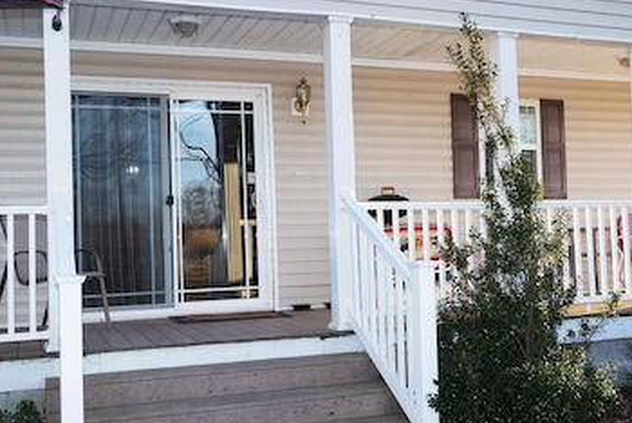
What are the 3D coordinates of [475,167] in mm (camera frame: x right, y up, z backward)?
(1626, 451, -8003)

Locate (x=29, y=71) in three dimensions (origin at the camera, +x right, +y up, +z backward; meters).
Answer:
(-2.35, 1.15, -6.51)

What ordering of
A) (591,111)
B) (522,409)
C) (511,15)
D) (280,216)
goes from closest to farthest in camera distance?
(522,409)
(511,15)
(280,216)
(591,111)

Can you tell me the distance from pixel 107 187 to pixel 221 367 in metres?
2.50

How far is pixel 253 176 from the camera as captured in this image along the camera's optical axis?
282 inches

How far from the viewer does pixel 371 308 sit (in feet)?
16.2

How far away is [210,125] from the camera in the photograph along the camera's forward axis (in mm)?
7042

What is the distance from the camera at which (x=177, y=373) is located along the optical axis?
15.1ft

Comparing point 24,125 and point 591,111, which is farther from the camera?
point 591,111

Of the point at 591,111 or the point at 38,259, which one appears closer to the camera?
the point at 38,259

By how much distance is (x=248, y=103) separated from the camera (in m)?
7.19

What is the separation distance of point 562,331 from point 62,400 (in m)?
3.80

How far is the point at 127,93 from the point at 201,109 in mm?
657

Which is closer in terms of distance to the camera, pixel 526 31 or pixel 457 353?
pixel 457 353

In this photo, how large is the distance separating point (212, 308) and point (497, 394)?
3.03 meters

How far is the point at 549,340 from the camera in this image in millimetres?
4715

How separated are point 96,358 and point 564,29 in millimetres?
4322

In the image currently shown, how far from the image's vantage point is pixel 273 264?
7129mm

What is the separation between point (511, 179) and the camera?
4.81m

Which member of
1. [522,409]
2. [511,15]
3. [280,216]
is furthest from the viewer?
[280,216]

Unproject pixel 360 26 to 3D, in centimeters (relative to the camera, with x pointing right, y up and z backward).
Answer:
(33, 138, -585)

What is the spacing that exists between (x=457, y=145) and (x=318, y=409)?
4.12 meters

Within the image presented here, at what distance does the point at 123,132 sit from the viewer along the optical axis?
6754 mm
